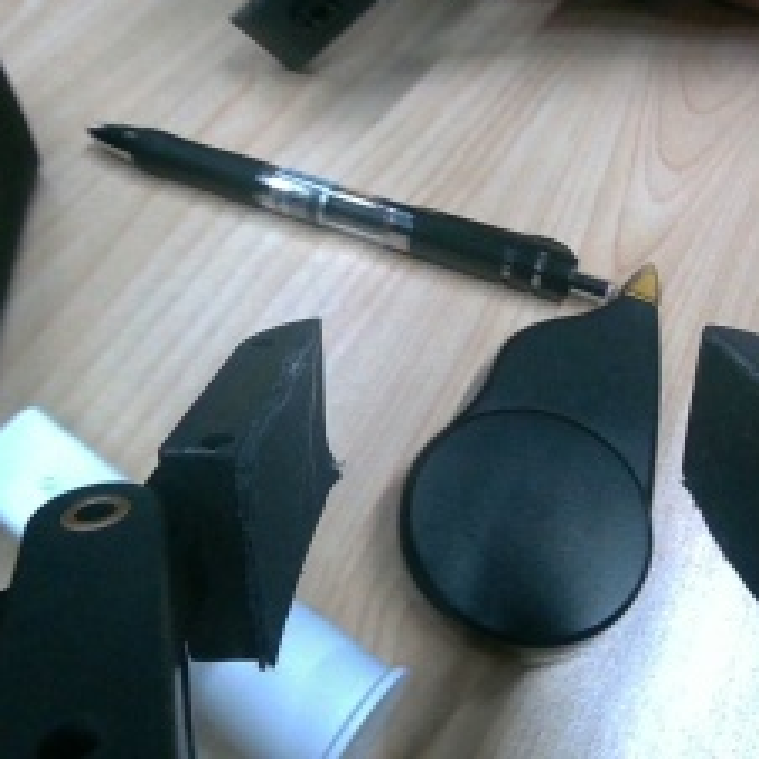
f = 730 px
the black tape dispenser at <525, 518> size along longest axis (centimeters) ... 7
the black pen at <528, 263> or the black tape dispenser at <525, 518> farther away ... black pen
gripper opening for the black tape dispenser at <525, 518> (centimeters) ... 5
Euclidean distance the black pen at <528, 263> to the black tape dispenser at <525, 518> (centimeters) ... 7
